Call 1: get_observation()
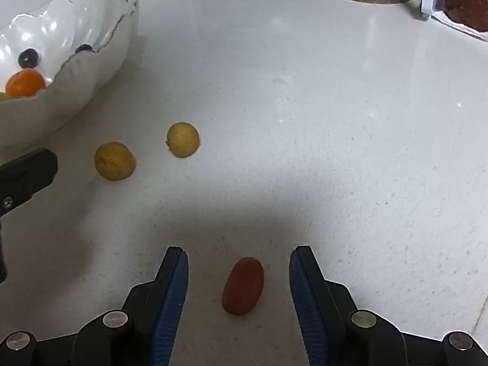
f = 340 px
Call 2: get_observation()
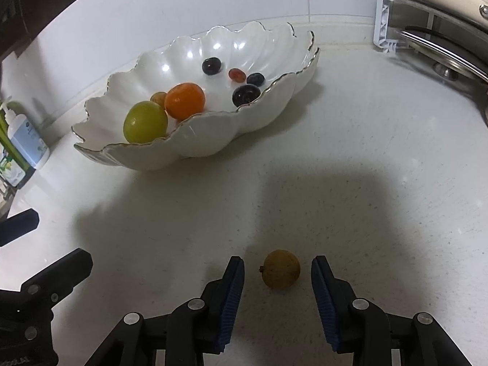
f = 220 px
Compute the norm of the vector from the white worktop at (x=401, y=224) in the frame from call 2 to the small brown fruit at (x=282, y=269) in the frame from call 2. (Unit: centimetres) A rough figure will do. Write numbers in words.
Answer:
nine centimetres
